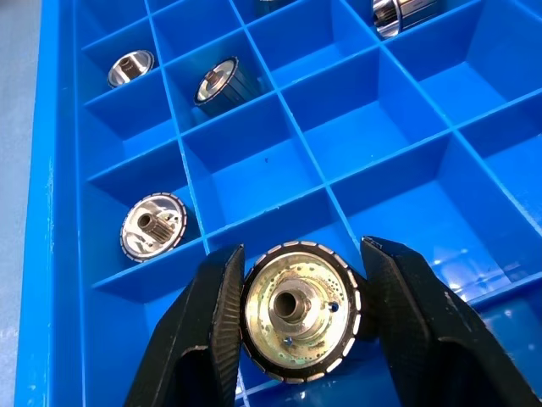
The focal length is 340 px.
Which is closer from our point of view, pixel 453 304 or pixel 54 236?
pixel 453 304

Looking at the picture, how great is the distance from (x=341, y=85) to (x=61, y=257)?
0.146m

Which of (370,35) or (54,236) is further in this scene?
(370,35)

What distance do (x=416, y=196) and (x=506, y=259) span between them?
43 mm

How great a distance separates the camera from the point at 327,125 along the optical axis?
7.13 inches

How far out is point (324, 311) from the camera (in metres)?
0.092

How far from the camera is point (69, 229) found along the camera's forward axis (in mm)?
137

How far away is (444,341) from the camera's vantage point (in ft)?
0.201

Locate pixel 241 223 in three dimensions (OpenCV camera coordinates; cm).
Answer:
(-1.1, 0.7, 12.9)

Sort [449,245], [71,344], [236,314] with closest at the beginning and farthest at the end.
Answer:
[236,314], [71,344], [449,245]

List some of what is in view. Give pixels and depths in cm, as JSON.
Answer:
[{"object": "shiny metal roller", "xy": [301, 311], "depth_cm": 9.2}]

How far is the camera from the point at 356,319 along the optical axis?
89 mm

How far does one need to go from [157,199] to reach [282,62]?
0.115 meters

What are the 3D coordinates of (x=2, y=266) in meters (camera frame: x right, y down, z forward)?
(-0.185, 0.042, 0.227)

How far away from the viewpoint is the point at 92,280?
5.33 inches

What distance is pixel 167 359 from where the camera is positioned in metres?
0.062

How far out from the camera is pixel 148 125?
21.5 cm

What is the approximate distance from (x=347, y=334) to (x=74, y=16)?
259 millimetres
